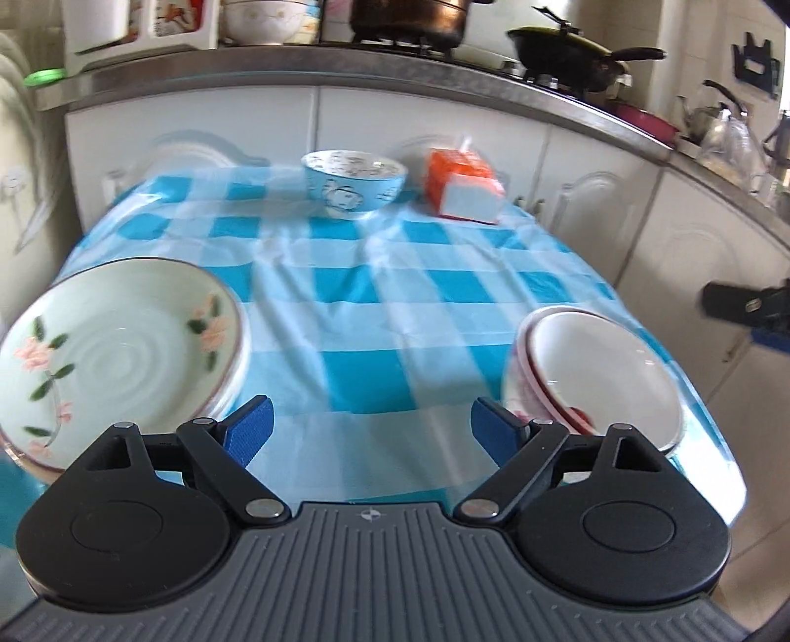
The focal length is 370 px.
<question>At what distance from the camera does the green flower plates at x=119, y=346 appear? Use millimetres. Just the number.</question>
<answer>206</answer>
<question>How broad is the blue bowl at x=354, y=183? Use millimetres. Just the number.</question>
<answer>107</answer>
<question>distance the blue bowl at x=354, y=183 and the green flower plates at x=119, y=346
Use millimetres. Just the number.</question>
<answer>264</answer>
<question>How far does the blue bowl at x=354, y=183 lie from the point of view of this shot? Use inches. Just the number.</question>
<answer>13.8</answer>
